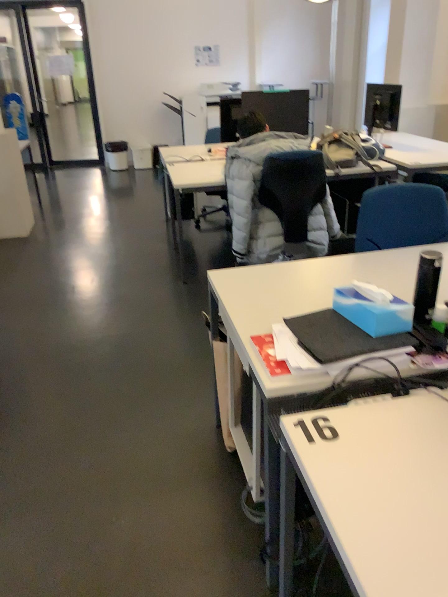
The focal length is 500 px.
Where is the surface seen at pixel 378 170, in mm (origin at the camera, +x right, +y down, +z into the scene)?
(1173, -922, 3758)

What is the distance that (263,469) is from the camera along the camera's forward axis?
146 centimetres

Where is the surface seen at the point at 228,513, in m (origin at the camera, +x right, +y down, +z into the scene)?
(0.02, 0.78, 1.76)

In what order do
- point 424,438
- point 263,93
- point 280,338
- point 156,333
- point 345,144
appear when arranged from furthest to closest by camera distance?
point 263,93
point 345,144
point 156,333
point 280,338
point 424,438

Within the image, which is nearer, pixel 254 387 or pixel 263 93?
pixel 254 387

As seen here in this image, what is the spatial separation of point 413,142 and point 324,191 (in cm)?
175

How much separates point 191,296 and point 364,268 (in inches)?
69.1

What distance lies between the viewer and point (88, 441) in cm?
213

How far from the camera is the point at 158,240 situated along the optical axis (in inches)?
177

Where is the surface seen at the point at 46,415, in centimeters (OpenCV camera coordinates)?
(-82, 57, 231)

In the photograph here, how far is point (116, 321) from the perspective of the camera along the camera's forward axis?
3139 mm

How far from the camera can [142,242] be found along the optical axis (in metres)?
4.47

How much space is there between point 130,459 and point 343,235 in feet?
7.58

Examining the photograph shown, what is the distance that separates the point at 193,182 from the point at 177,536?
2.44 meters

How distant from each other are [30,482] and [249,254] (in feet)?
6.35

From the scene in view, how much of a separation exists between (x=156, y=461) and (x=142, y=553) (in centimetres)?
41

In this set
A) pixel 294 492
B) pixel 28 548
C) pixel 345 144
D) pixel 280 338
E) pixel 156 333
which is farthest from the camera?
pixel 345 144

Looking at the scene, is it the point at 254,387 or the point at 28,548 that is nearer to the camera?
the point at 254,387

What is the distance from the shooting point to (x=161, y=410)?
231 centimetres

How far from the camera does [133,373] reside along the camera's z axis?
8.55 ft

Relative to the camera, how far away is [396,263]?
1894mm

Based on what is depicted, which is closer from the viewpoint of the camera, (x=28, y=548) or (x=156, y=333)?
(x=28, y=548)

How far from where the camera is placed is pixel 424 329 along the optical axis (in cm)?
130
